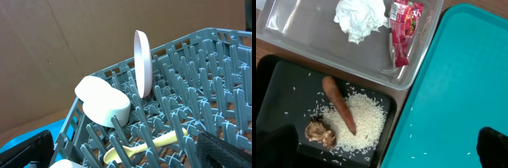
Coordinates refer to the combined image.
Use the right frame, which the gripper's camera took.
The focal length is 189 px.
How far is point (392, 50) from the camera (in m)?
0.351
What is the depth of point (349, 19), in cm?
34.5
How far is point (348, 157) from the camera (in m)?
0.383
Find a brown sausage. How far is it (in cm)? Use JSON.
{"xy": [338, 104], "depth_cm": 36.2}
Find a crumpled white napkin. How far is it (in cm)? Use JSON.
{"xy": [360, 14], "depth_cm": 33.4}
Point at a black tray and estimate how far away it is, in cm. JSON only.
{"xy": [278, 96], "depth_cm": 38.2}
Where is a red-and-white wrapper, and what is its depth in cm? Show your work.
Location: (404, 28)
Edge pixels: (394, 55), (409, 1)
Size in the image = √((409 − 394)² + (55 − 1)²) = 56 px
Actual size ≈ 11.0 cm
Depth = focal length × actual size / size in the image = 189 × 11.0 / 56 = 37.1 cm
